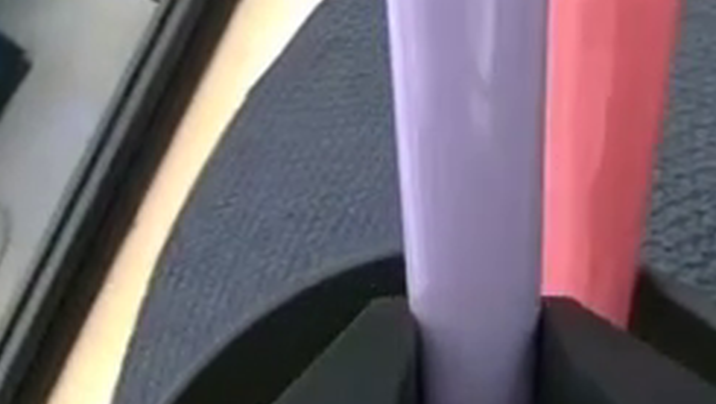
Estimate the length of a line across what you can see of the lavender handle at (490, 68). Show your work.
Real size ≈ 1.4 cm
Opposite edges: (393, 68), (545, 68)
Apparent size = 545 − 393 = 152 px
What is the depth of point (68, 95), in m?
2.30
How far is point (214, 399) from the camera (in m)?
0.16
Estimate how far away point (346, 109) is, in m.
0.29
